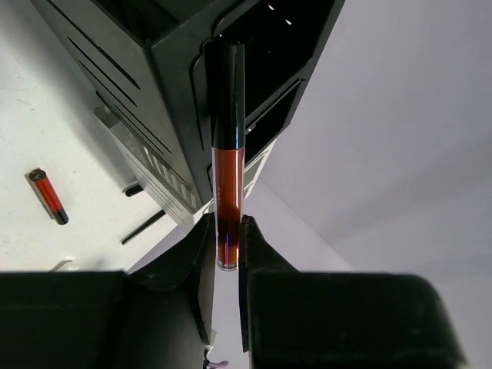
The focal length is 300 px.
Which side edge of the frame is the black organizer at pixel x=154, y=92 closest to: left or right?
Answer:
left
After turning this image 90 degrees to the right, is the black organizer at pixel x=154, y=92 in the top or bottom half?
Answer:
top
